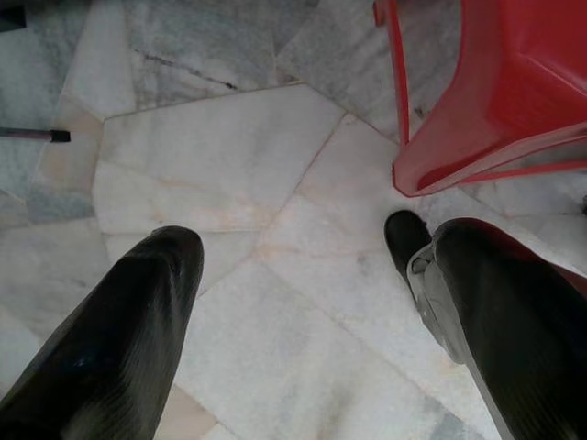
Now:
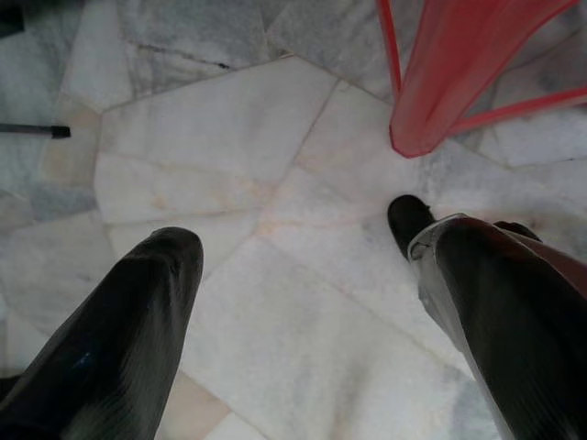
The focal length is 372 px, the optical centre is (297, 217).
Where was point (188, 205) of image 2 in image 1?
[187, 223]
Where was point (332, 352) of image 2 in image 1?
[320, 376]
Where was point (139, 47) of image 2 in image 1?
[146, 57]
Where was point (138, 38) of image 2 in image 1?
[145, 48]
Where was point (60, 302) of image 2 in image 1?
[54, 304]
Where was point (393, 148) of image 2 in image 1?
[394, 186]
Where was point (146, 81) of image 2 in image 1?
[150, 93]
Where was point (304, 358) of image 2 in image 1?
[292, 379]
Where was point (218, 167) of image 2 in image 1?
[220, 188]
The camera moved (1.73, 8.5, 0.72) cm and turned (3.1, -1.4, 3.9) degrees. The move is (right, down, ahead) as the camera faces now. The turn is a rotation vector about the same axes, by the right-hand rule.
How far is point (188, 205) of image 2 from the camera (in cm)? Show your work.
Same point in image 1: (187, 223)
Lens distortion: small
With the camera's turn undone = (187, 223) rotated by (-3.1, 1.4, -3.9) degrees = (198, 250)
Shift in y = 250 - 205 = 45 px
Pixels from centre = 250 - 217 = 33 px
Depth = (focal length × move down - pixels from centre × move ahead) / shift = (372 × 8.5 - 33 × 0.72) / 45 = (3162 - 23.76) / 45 = 3138.24 / 45 = 69.7 cm
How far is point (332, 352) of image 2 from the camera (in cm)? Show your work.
Same point in image 1: (320, 376)
Lens distortion: small
With the camera's turn undone = (320, 376) rotated by (-3.1, 1.4, -3.9) degrees = (342, 398)
Shift in y = 398 - 352 = 46 px
Pixels from centre = 398 - 217 = 181 px
Depth = (focal length × move down - pixels from centre × move ahead) / shift = (372 × 8.5 - 181 × 0.72) / 46 = (3162 - 130.32) / 46 = 3031.68 / 46 = 65.9 cm
